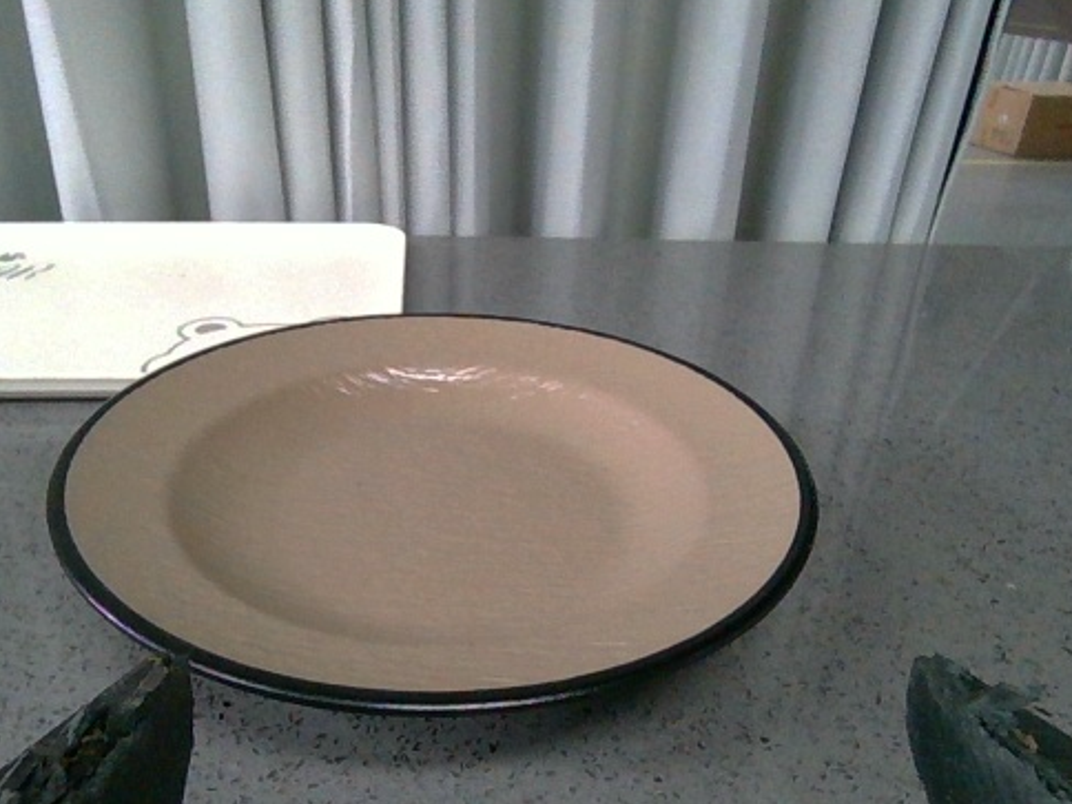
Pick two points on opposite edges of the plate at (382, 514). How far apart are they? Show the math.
True size: about 21.0 cm
Opposite edges: (49, 514), (816, 514)
Size in the image = 816 - 49 = 767 px
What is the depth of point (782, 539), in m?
0.236
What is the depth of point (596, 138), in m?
0.642
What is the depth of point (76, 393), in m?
0.410
